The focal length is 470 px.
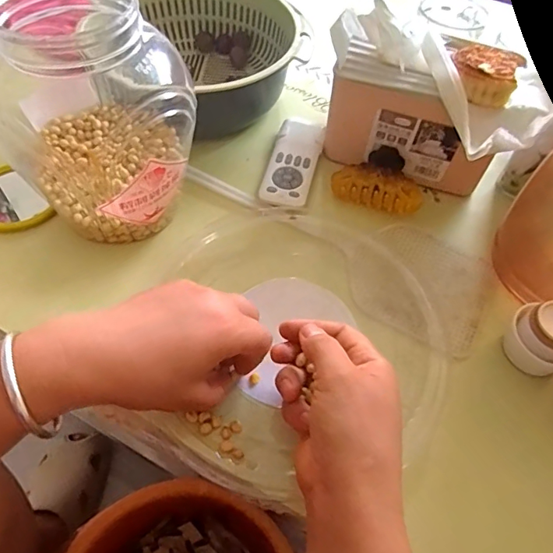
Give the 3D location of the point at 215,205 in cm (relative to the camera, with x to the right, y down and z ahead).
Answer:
(-5.7, -6.7, 43.8)

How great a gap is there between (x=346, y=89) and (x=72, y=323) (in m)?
0.310

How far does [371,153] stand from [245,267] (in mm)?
174

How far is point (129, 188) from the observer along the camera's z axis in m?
0.345

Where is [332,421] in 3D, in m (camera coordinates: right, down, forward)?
(0.030, 0.077, 0.248)

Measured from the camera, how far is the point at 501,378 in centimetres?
36.1

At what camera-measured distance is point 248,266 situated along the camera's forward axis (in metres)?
0.412

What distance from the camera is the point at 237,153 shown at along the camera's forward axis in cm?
49.1

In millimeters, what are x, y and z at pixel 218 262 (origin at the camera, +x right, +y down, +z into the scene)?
(-50, -12, 404)

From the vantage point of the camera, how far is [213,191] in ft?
1.476

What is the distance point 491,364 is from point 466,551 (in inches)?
5.36

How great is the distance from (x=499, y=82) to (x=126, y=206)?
0.309 meters

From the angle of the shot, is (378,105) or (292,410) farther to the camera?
(378,105)

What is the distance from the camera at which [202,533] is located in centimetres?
54.5

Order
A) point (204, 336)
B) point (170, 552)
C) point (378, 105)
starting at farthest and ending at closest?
point (170, 552) → point (378, 105) → point (204, 336)

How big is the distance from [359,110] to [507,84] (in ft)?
0.407

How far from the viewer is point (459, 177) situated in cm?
46.6

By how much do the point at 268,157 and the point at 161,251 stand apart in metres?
0.159

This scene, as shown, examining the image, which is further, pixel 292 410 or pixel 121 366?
pixel 292 410

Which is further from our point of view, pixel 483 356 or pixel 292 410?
pixel 483 356

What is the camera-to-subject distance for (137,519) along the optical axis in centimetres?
52.4

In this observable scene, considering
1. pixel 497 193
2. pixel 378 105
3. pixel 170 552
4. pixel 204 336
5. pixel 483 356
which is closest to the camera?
pixel 204 336

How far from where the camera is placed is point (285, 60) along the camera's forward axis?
18.22 inches
